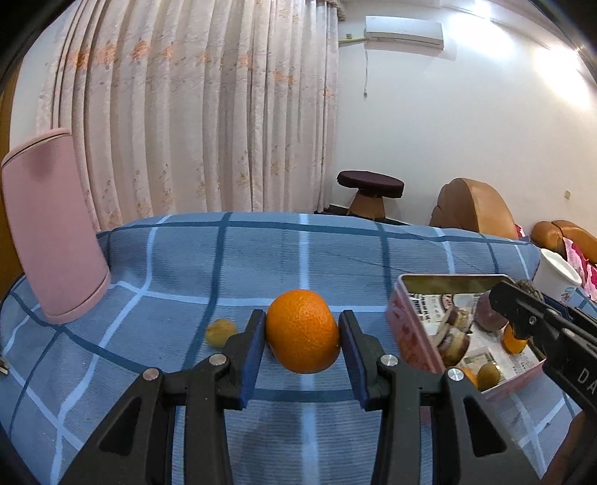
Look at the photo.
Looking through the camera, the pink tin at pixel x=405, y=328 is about 18.7cm away.
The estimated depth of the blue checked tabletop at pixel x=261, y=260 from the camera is 27.2cm.
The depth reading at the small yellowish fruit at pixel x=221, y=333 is 18.0cm.
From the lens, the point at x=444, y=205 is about 158.9cm away.
